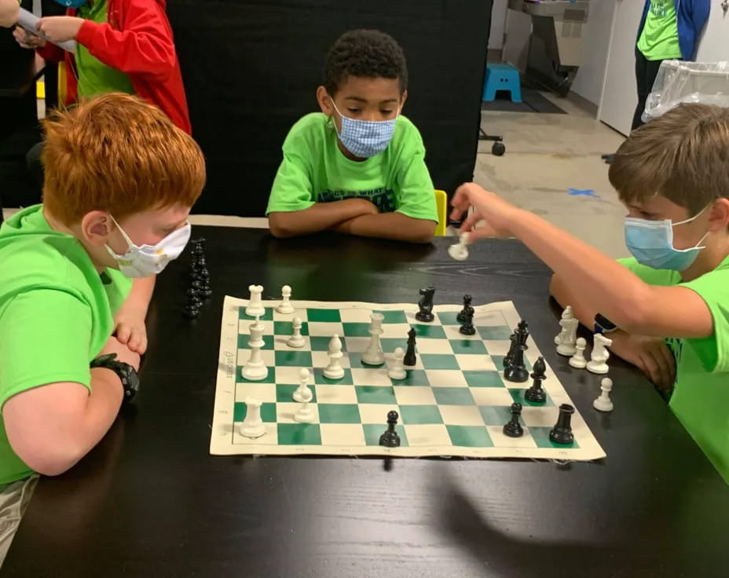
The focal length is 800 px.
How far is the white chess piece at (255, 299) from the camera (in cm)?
156.9
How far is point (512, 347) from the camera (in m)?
1.433
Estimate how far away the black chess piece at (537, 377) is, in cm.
133.6
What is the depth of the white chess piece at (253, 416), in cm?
116.2
